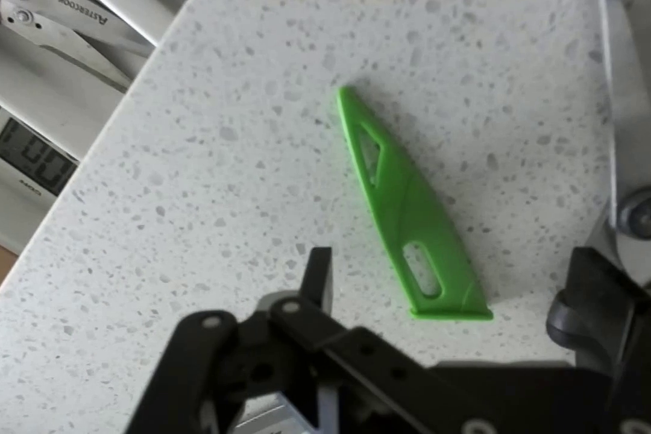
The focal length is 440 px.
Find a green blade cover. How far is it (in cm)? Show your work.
Pixel: (412, 208)
Edges: (373, 220), (436, 194)
Apparent size = √((436 - 373)² + (220 - 194)²) = 68 px
Actual size ≈ 2.4 cm
Depth = focal length · actual size / apparent size = 440 · 2.4 / 68 = 15.5 cm
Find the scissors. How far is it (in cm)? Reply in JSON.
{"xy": [648, 144], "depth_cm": 13.7}
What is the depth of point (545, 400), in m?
0.086
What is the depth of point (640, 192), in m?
0.142
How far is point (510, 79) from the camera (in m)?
0.136
